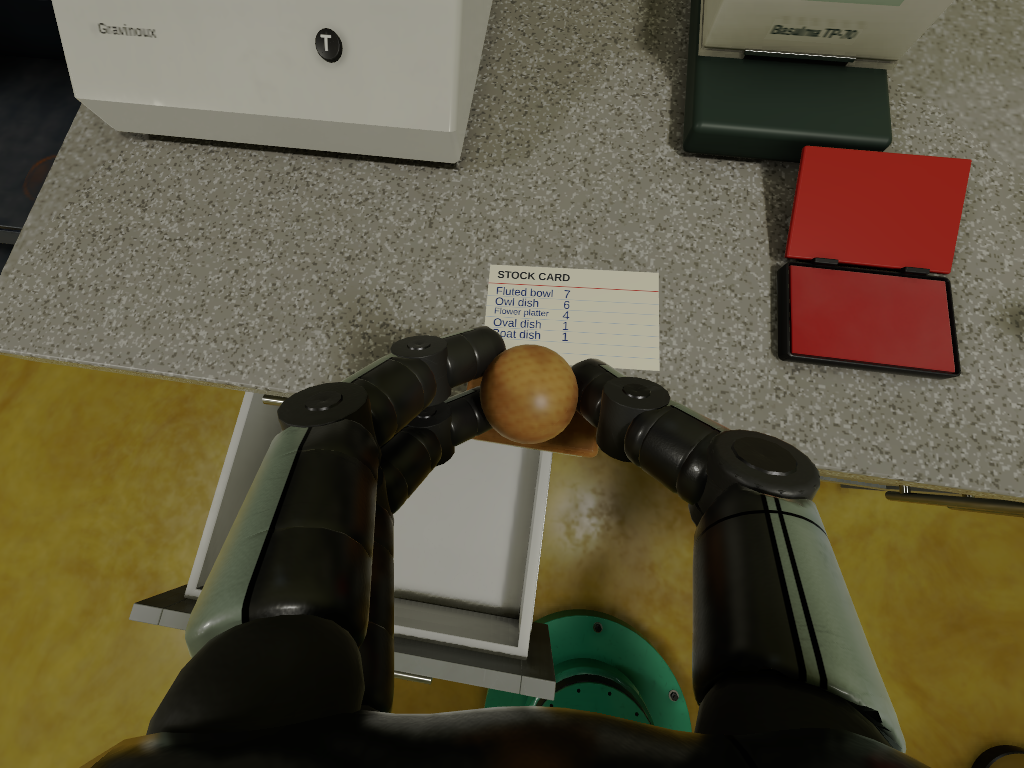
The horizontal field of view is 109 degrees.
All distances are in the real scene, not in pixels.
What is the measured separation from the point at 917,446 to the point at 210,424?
1584 millimetres

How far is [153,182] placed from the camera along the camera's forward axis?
0.308 m

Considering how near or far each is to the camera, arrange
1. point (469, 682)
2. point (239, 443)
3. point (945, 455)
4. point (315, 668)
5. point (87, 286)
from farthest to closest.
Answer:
point (239, 443) > point (469, 682) > point (87, 286) > point (945, 455) > point (315, 668)

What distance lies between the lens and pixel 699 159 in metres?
0.294

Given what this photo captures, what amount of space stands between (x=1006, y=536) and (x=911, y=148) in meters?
1.475

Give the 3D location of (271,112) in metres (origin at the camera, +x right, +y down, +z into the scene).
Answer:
(-0.176, -0.199, 0.268)

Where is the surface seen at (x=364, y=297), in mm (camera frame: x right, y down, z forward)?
(-113, -66, 279)

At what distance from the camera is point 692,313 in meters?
0.267

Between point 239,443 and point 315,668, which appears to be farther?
point 239,443

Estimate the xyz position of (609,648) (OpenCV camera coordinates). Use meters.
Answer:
(0.262, 0.711, 0.982)

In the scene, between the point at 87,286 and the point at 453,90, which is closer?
the point at 453,90

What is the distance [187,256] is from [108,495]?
4.657ft

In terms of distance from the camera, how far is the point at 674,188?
0.949ft

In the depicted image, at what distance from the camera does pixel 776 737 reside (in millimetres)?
34

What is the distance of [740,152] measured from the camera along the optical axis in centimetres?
28.1

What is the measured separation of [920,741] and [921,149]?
1497 millimetres

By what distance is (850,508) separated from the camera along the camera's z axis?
1.077m

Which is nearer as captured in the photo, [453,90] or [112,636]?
[453,90]

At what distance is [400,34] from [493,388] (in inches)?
11.07

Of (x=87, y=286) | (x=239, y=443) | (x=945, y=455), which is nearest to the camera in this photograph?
(x=945, y=455)

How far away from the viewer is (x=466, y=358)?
0.356 ft

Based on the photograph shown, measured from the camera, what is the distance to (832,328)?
249 mm

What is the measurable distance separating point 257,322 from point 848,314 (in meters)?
0.425
